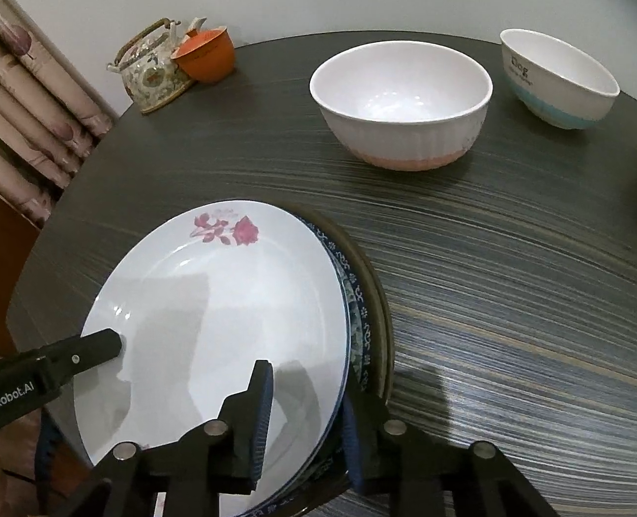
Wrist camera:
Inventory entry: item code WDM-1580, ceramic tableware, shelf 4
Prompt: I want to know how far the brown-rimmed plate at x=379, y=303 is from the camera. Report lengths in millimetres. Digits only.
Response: 126

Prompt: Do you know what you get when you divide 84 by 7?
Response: 12

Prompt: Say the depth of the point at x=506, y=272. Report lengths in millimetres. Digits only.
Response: 141

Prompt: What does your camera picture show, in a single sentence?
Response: It shows my black gripper over a stack of plates on a dark table, with two bowls and two small pots further back.

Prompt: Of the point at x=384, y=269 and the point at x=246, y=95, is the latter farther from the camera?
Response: yes

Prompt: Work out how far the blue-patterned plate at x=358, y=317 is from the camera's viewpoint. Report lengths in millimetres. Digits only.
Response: 120

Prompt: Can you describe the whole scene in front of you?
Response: A dark, streaky wood-grain table with a curved edge holds a stack of plates, two white bowls with coloured bands near their bases, a patterned teapot-like pot and a small orange lidded pot. My black gripper fingers reach in from the bottom, over the stack of plates. A curtain with a bamboo-like print hangs at the upper left, beside a pale wall.

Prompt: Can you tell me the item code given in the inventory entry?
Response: WDM-1580

